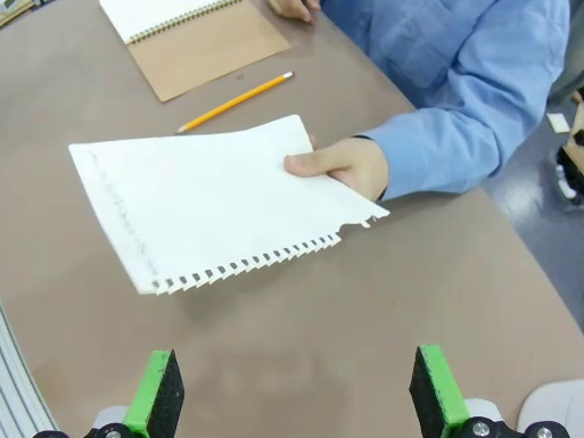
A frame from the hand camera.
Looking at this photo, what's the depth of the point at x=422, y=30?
50.9 cm or so.
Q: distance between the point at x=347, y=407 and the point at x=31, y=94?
approx 59.5 cm
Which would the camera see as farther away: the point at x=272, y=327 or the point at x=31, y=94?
The point at x=31, y=94, I'd say.
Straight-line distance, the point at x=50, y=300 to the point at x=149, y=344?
Somewhere around 12.9 cm.
